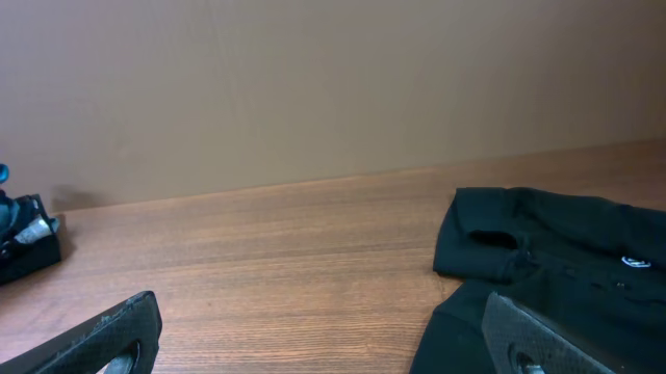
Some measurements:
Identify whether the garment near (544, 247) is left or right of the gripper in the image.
Right.
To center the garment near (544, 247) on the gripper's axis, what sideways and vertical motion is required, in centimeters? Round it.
Right by 23 cm, then down by 14 cm.
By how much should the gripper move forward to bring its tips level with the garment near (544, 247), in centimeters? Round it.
Around 23 cm.
